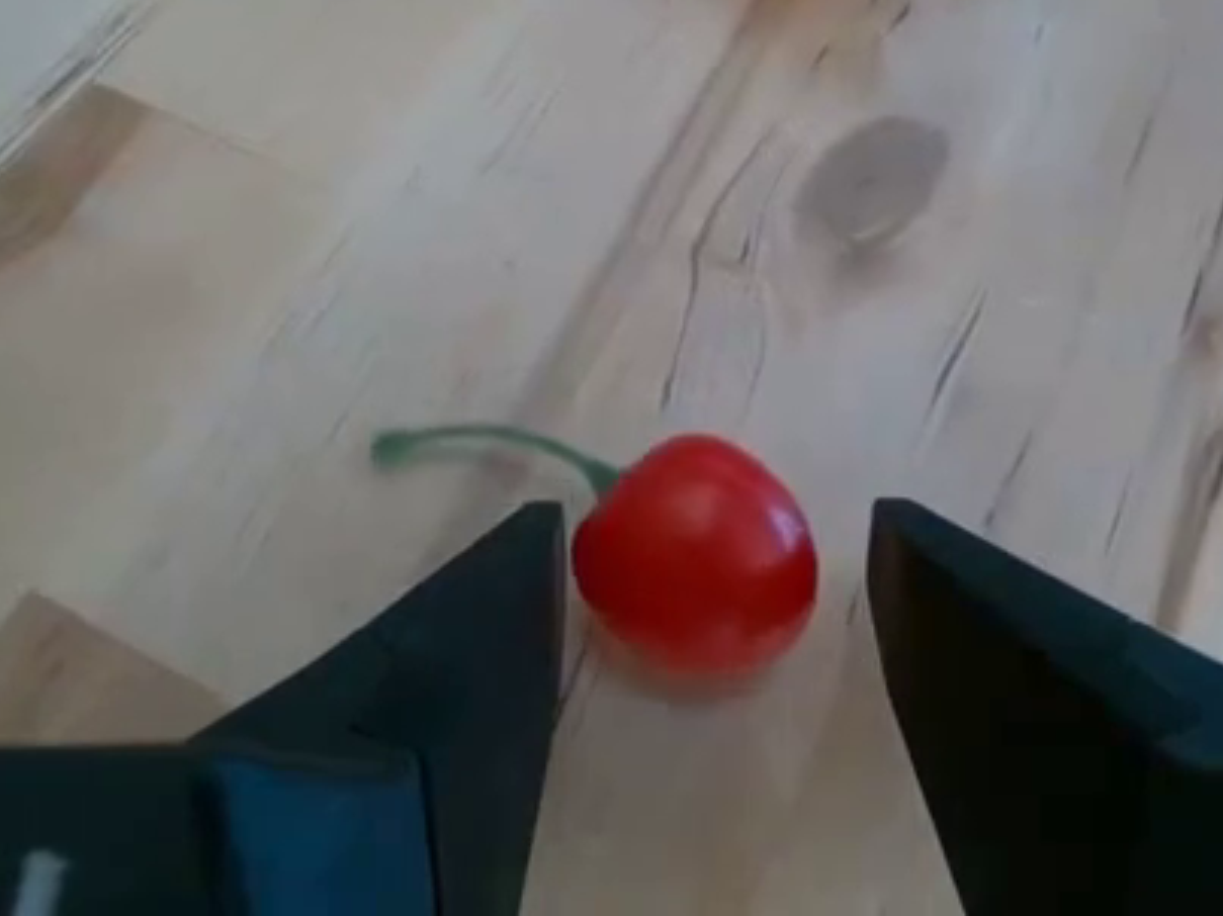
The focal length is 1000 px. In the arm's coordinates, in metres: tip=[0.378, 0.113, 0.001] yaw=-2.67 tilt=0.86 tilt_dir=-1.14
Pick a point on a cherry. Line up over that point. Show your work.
Cherry: pixel (693, 547)
Where the gripper would land: (729, 545)
Offset right in the picture ≈ -0.005 m
Offset up in the picture ≈ -0.003 m
Picture right, in the arm's axes = (cos(yaw), sin(yaw)) = (cos(-2.67), sin(-2.67)) = (-0.891, -0.454)
Picture up, in the arm's axes = (-sin(yaw), cos(yaw)) = (0.454, -0.891)
Move = offset right * picture right + offset up * picture up = -0.005 * (-0.891, -0.454) + (-0.003) * (0.454, -0.891) = (0.003, 0.005) m
New position = tip + move = (0.378, 0.113) + (0.003, 0.005) = (0.381, 0.118) m
Distance to move = sqrt(0.003^2 + 0.005^2) = 0.006 m
Lined up before the move (within 0.02 m)? 0.006 < 0.02, so yes
